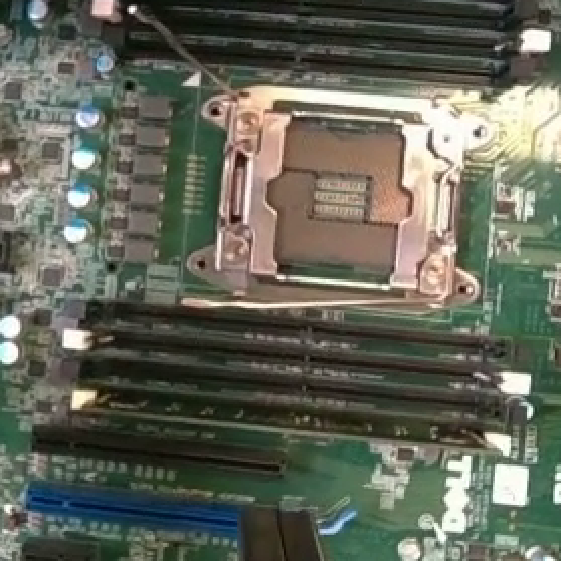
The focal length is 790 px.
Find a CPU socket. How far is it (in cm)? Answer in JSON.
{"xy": [340, 179], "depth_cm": 28.2}
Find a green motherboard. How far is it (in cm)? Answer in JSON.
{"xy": [453, 491], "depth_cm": 27.6}
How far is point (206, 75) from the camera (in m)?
0.288
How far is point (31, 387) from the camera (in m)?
0.289
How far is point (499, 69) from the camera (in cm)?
27.5
